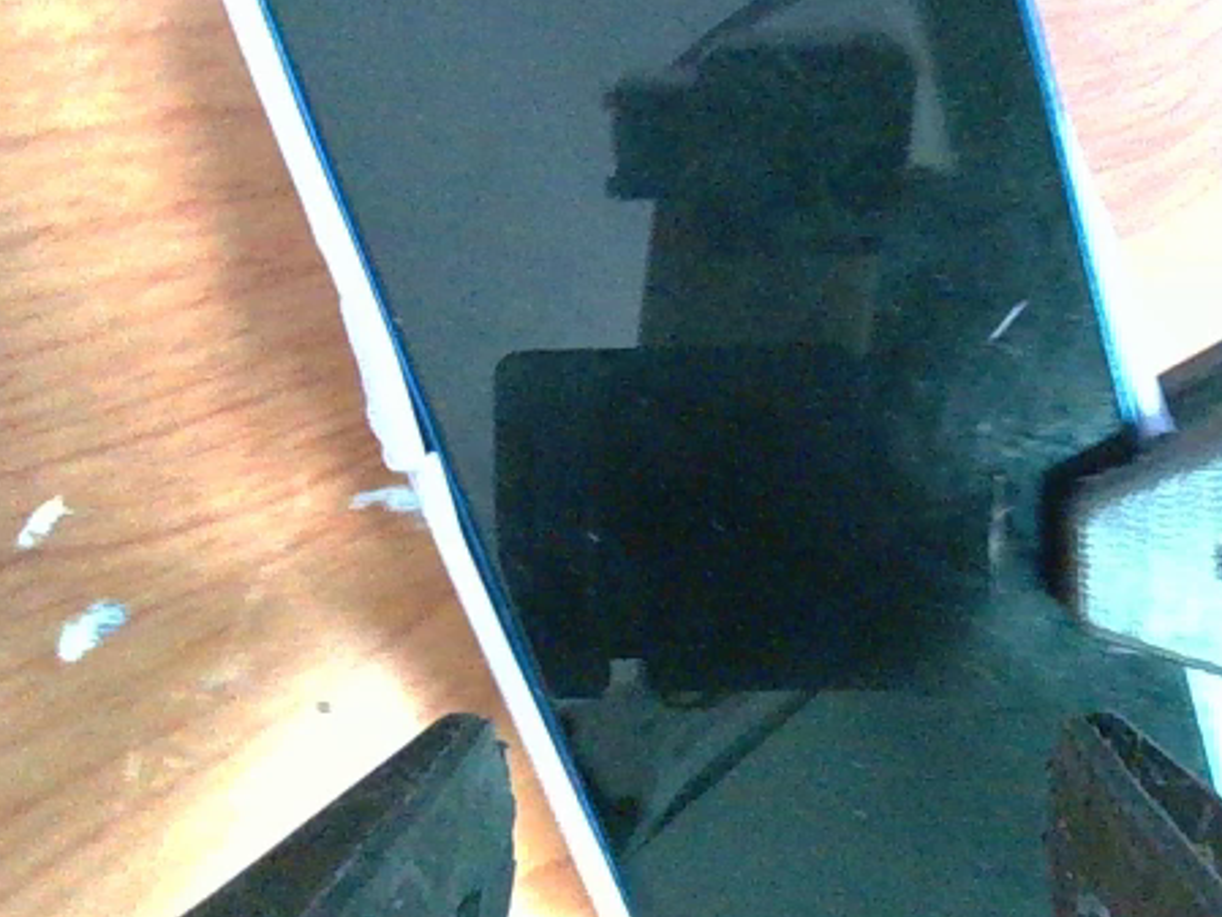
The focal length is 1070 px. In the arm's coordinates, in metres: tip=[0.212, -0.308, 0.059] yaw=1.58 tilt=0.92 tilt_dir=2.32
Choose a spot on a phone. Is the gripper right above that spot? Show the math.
Phone: pixel (643, 47)
Going straight down, the gripper lands at: (660, 751)
Offset right in the image ~ -0.011 m
Offset up in the image ~ 0.067 m
Image right, in the arm's axes = (cos(yaw), sin(yaw)) = (cos(1.58), sin(1.58)) = (-0.009, 1.000)
Image up, in the arm's axes = (-sin(yaw), cos(yaw)) = (-1.000, -0.009)
Move = offset right * image right + offset up * image up = -0.011 * (-0.009, 1.000) + 0.067 * (-1.000, -0.009) = (-0.067, -0.012) m
New position = tip + move = (0.212, -0.308) + (-0.067, -0.012) = (0.145, -0.320) m
Distance to move = sqrt((-0.067)**2 + (-0.012)**2) = 0.068 m
Lined up (within 0.02 m)? 0.068 >= 0.02, so no
